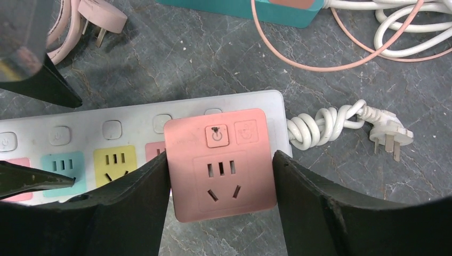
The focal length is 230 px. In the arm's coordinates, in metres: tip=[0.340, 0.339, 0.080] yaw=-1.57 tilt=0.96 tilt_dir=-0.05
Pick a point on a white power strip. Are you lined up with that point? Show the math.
White power strip: at (79, 128)
Where the gripper would land if lowered vertically: (222, 154)
Error right in the image ~ -0.113 m
Error up in the image ~ 0.020 m
Image right, in the arm's axes = (cos(yaw), sin(yaw)) = (cos(-1.57), sin(-1.57)) = (0.001, -1.000)
Image up, in the arm's axes = (-sin(yaw), cos(yaw)) = (1.000, 0.001)
Move = error right * image right + error up * image up = -0.113 * (0.001, -1.000) + 0.020 * (1.000, 0.001) = (0.020, 0.113) m
Goal = tip + move = (0.340, 0.339) + (0.020, 0.113) = (0.360, 0.452) m
Distance to move = sqrt(0.020**2 + 0.113**2) = 0.115 m
Lined up (within 0.02 m)? 0.115 >= 0.02, so no
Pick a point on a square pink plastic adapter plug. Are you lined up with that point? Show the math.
Square pink plastic adapter plug: at (220, 184)
Where the gripper would land if lowered vertically: (222, 154)
Error right in the image ~ -0.002 m
Error up in the image ~ -0.015 m
Image right, in the arm's axes = (cos(yaw), sin(yaw)) = (cos(-1.57), sin(-1.57)) = (0.001, -1.000)
Image up, in the arm's axes = (-sin(yaw), cos(yaw)) = (1.000, 0.001)
Move = error right * image right + error up * image up = -0.002 * (0.001, -1.000) + (-0.015) * (1.000, 0.001) = (-0.015, 0.002) m
Goal = tip + move = (0.340, 0.339) + (-0.015, 0.002) = (0.325, 0.341) m
Distance to move = sqrt((-0.015)**2 + 0.002**2) = 0.015 m
Lined up (within 0.02 m)? 0.015 < 0.02, so yes
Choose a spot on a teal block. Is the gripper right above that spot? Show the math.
Teal block: at (282, 12)
Where the gripper would land if lowered vertically: (222, 154)
Error right in the image ~ 0.058 m
Error up in the image ~ 0.127 m
Image right, in the arm's axes = (cos(yaw), sin(yaw)) = (cos(-1.57), sin(-1.57)) = (0.001, -1.000)
Image up, in the arm's axes = (-sin(yaw), cos(yaw)) = (1.000, 0.001)
Move = error right * image right + error up * image up = 0.058 * (0.001, -1.000) + 0.127 * (1.000, 0.001) = (0.127, -0.058) m
Goal = tip + move = (0.340, 0.339) + (0.127, -0.058) = (0.467, 0.281) m
Distance to move = sqrt(0.127**2 + (-0.058)**2) = 0.140 m
Lined up (within 0.02 m)? 0.140 >= 0.02, so no
